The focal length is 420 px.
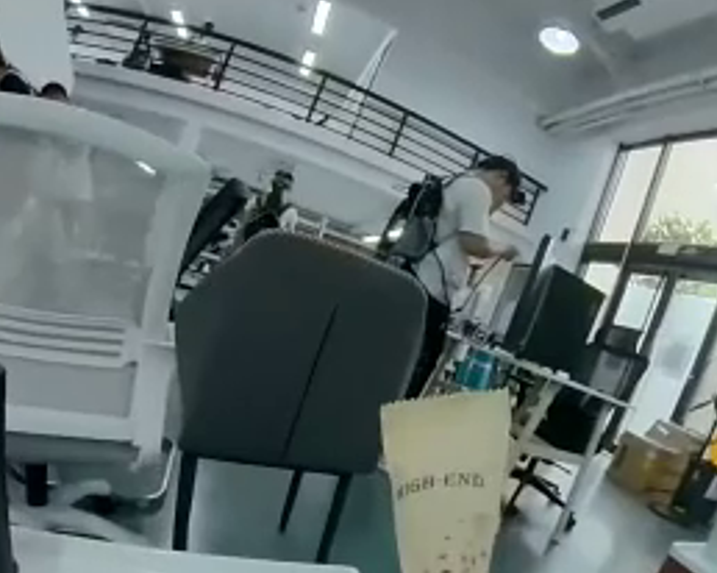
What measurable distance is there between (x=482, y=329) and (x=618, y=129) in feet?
17.441

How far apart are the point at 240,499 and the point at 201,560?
1.054 m

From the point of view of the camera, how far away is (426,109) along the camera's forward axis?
6260 mm

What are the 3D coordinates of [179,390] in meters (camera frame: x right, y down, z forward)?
(-0.302, 0.158, 0.675)

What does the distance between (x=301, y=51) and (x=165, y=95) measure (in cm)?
191.3

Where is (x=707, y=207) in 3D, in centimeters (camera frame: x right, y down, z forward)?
(382.6, -119.6, 397.9)

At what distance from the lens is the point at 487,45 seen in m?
6.079

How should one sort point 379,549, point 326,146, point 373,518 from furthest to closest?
point 326,146
point 373,518
point 379,549

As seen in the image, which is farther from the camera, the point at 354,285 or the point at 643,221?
the point at 643,221

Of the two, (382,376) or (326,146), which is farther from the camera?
(326,146)

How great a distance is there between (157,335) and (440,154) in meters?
6.128

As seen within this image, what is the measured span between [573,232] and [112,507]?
5994 mm

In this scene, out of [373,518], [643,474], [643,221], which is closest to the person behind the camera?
[373,518]

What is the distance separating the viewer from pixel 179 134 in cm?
541.4

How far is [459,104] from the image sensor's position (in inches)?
247.72

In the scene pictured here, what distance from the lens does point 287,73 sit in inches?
228.98

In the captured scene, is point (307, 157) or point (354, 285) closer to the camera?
point (354, 285)

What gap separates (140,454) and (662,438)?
401.3 cm

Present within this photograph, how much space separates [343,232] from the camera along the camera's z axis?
6147mm

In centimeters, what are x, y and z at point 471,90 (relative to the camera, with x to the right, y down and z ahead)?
(155.4, -298.6, 626.1)

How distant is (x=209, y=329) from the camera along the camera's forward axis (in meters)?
0.639

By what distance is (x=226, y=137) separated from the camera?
18.356 feet

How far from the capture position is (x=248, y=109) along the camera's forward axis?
5571 millimetres
